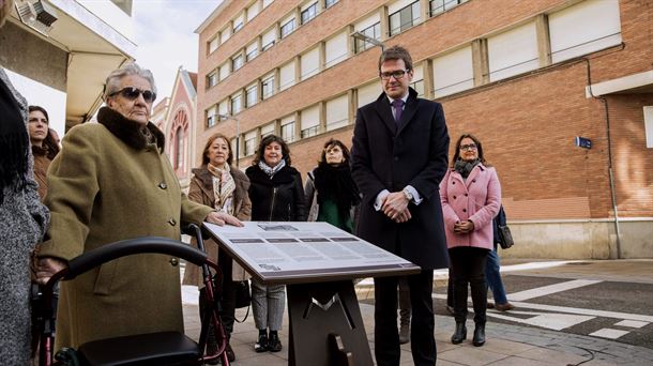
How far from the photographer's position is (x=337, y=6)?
24.6m

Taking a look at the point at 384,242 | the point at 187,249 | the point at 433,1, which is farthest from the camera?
the point at 433,1

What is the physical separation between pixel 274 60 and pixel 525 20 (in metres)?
17.4

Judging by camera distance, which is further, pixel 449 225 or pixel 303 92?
pixel 303 92

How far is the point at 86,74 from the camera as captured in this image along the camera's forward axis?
32.6ft

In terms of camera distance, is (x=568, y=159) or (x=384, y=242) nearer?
(x=384, y=242)

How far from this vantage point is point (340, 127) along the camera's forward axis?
23.5 metres

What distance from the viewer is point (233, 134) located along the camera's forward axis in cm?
3375

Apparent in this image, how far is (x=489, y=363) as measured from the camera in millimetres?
3666

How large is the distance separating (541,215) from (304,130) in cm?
1511

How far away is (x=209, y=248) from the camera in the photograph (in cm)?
444

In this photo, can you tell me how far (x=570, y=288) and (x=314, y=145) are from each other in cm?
1871

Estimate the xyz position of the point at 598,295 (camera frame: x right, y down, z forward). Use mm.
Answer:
(4158, 1724, 7109)

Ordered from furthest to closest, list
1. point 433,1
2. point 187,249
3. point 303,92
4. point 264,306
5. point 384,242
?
point 303,92 > point 433,1 > point 264,306 > point 384,242 > point 187,249

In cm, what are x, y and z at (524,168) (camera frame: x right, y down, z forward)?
(651, -48, 1534)

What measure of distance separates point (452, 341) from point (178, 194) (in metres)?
3.13

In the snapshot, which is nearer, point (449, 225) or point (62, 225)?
point (62, 225)

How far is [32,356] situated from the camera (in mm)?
1473

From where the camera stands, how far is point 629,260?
12.8 meters

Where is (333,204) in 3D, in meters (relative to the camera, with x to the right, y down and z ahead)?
(0.08, 0.25, 5.36)

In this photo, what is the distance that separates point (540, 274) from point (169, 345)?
10.4 meters

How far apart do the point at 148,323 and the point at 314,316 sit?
71 cm

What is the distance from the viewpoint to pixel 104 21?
802 centimetres
